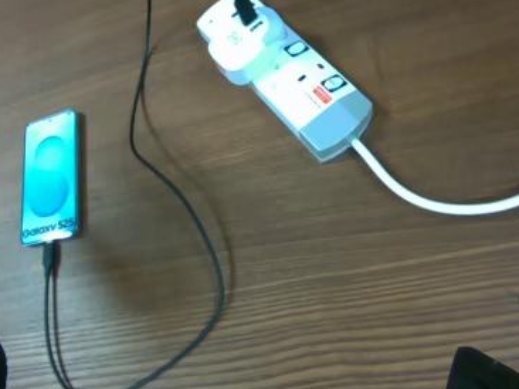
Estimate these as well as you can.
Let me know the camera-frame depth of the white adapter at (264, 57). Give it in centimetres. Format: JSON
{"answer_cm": 41.8}
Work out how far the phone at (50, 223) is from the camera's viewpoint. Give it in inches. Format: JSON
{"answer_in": 18.5}
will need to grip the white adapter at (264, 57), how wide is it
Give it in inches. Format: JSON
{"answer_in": 2.6}
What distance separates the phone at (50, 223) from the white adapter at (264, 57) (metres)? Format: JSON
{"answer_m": 0.269}
